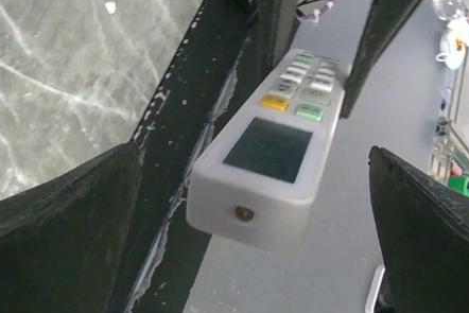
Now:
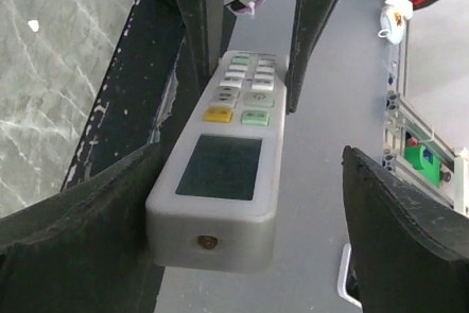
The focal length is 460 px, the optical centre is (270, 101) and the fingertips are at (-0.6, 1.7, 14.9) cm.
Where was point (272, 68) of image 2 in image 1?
[333, 71]
